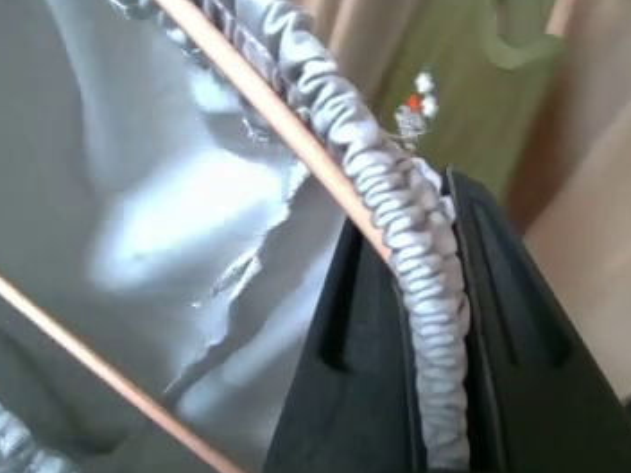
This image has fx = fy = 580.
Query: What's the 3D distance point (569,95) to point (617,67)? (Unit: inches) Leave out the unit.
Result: 2.2
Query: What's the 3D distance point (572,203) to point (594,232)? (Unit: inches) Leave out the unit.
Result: 1.6
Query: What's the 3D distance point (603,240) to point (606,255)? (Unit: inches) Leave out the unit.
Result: 0.7
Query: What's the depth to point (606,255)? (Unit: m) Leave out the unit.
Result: 0.614
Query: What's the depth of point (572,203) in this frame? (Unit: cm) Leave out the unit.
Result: 60.9
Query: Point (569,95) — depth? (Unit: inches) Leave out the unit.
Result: 21.5
